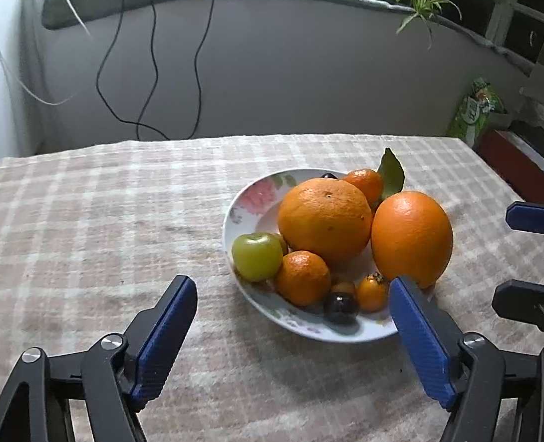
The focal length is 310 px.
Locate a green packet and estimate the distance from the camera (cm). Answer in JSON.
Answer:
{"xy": [474, 113], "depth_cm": 76.0}

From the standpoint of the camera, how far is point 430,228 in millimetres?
187

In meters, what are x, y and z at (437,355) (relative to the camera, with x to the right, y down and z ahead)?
(0.046, 0.039, 0.071)

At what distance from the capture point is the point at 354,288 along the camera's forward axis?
21.2 centimetres

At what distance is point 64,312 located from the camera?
189mm

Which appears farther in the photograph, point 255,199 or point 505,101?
point 505,101

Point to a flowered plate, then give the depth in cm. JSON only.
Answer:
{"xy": [244, 210], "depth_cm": 25.3}

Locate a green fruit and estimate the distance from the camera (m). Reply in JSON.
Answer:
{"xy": [257, 256], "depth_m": 0.193}

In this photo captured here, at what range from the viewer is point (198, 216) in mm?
280

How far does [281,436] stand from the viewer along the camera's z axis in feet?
0.507

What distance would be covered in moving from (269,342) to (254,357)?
1.6 centimetres

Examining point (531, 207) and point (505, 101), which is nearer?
point (531, 207)

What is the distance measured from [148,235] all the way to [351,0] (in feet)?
1.990

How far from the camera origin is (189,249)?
0.828 ft

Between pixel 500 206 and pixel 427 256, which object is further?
pixel 500 206

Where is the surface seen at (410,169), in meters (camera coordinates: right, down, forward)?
(0.190, -0.069, 0.386)

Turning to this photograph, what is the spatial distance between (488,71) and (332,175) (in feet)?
2.939

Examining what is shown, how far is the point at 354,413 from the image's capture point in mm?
168

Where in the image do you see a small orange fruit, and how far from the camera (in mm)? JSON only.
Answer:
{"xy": [371, 292], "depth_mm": 202}

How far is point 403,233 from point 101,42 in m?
0.578

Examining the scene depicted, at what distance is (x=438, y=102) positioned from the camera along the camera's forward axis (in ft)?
2.561
